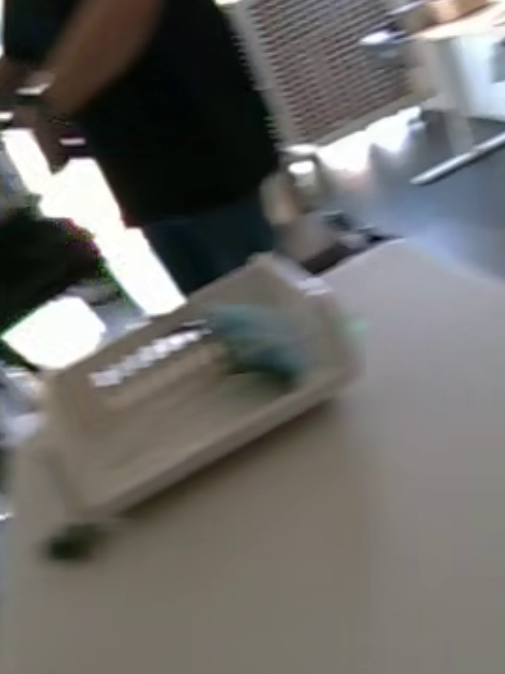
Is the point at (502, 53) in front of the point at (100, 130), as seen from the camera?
no
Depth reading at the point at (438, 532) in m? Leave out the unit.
0.62
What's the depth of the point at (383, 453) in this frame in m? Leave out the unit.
0.74
